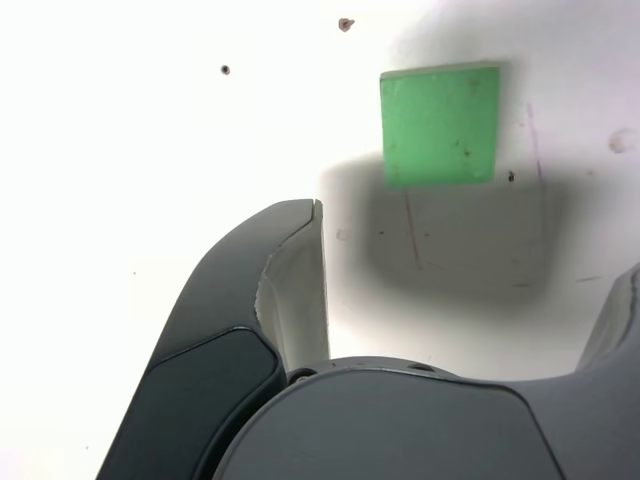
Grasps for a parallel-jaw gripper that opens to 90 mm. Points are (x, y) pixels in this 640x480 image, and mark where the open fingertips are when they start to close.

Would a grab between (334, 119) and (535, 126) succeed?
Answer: Yes

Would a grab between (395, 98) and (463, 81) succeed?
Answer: No

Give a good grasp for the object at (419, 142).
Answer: [[357, 125], [508, 111]]

